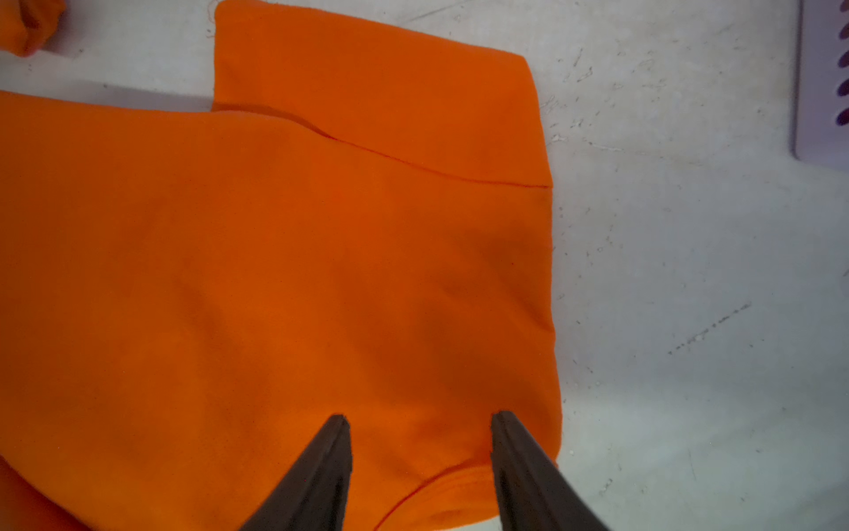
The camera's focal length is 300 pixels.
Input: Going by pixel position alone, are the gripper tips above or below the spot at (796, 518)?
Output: above
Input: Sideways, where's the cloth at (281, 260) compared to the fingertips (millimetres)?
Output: left 64 mm
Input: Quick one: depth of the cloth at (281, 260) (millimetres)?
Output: approx. 135 mm
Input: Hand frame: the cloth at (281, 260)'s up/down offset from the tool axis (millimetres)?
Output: up 27 mm
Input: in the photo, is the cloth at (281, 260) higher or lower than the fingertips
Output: higher
